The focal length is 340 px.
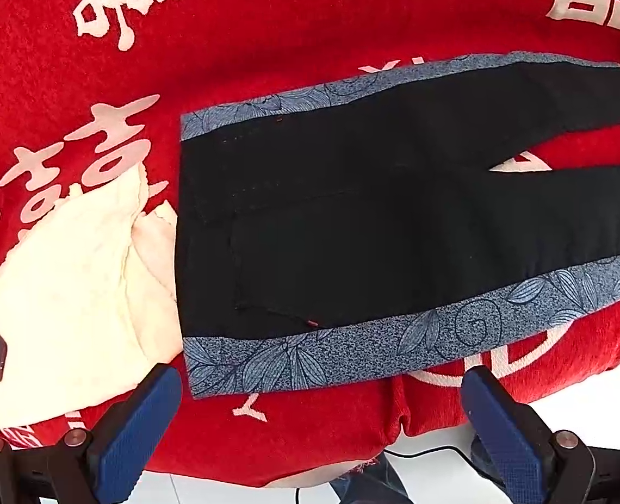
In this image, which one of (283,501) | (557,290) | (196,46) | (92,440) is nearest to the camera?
(92,440)

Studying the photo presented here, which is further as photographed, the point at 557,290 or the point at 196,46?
the point at 196,46

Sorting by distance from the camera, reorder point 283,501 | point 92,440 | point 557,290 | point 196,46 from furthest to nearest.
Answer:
point 283,501, point 196,46, point 557,290, point 92,440

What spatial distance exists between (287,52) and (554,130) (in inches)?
16.33

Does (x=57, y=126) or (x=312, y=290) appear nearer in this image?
(x=312, y=290)

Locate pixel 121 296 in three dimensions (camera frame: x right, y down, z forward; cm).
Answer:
(-24.8, 5.6, 39.2)

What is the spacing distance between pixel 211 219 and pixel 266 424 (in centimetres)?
24.3

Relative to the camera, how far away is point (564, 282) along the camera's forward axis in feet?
0.931

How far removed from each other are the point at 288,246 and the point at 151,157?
28.8 cm

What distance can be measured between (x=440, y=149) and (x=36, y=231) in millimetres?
667

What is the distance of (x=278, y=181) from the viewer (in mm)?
390

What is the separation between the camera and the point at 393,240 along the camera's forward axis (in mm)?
338

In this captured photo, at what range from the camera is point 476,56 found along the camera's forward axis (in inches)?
16.44

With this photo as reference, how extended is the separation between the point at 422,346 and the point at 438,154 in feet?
0.715

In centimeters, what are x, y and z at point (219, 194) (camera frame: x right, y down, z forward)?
(-11.0, -7.1, 39.8)

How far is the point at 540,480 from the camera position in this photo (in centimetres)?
5.2

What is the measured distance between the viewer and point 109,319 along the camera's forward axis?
385 mm

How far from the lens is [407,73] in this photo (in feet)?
1.409

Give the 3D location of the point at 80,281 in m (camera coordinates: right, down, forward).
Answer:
(-0.339, 0.040, 0.413)

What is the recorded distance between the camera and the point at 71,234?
446mm

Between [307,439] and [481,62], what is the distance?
0.572 metres

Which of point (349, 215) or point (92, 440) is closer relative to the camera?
point (92, 440)

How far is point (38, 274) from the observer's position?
0.438 metres
